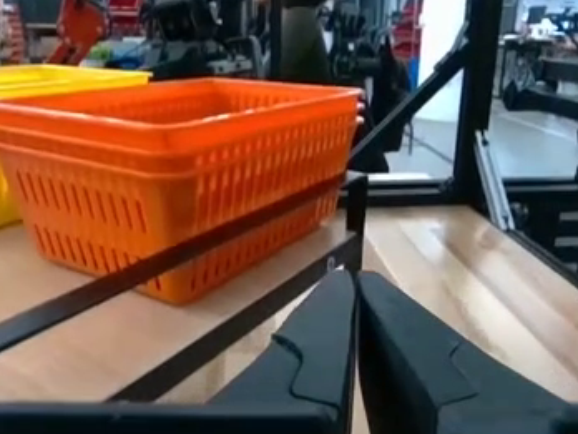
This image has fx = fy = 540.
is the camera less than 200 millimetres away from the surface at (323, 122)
No
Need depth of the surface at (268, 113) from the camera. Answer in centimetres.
21.4 centimetres
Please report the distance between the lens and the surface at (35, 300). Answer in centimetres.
21.9 centimetres
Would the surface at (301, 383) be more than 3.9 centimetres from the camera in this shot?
Yes
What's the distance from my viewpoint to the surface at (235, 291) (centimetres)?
22.6 centimetres
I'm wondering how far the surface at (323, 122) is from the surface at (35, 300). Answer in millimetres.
145 millimetres
